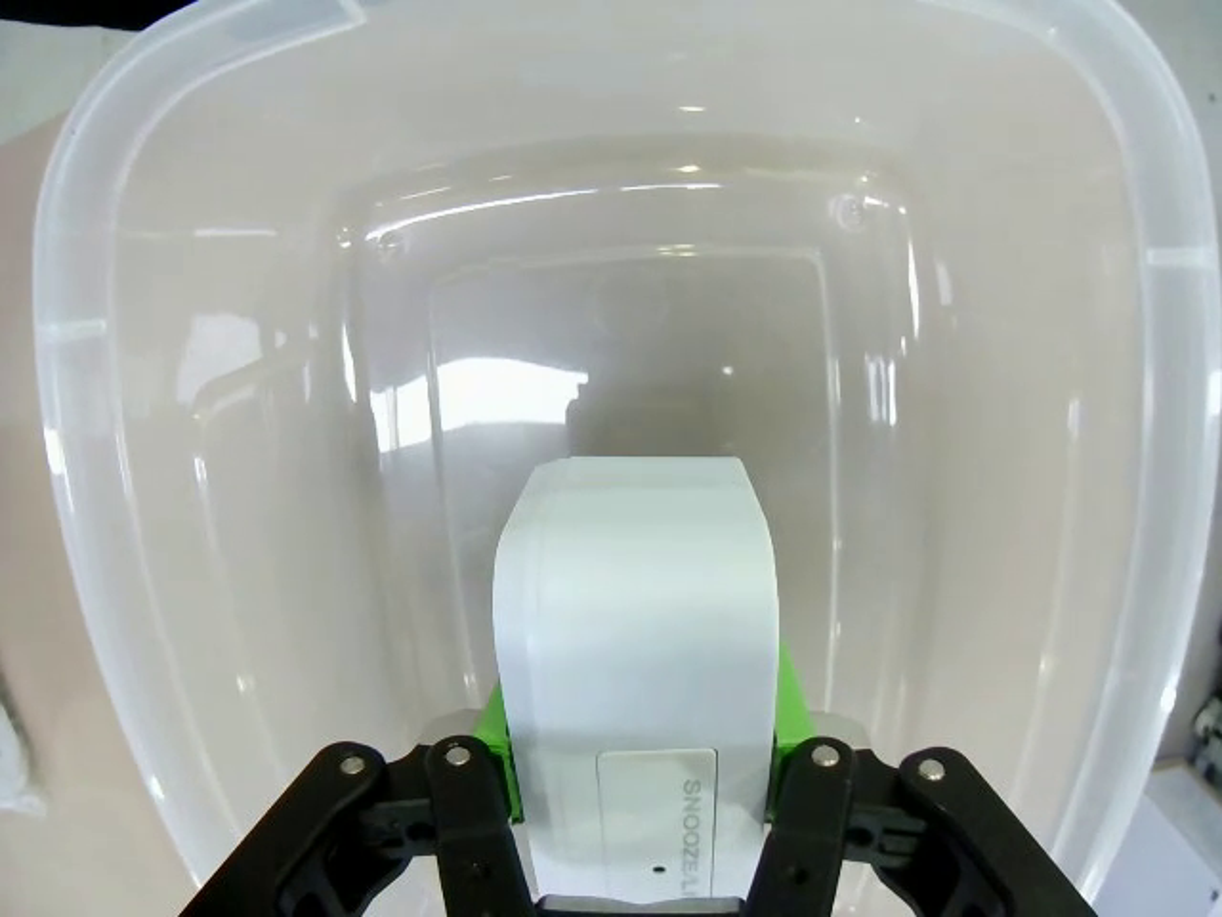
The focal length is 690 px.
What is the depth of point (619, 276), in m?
0.185
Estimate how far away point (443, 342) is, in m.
0.190
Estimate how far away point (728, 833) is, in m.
0.112
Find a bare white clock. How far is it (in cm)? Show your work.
Location: (634, 661)
Opposite edges: (501, 680), (776, 680)
Size in pixels = 776 − 501 = 275 px
Physical size ≈ 4.3 cm
Depth = focal length × physical size ÷ size in pixels = 690 × 4.3 ÷ 275 = 10.8 cm
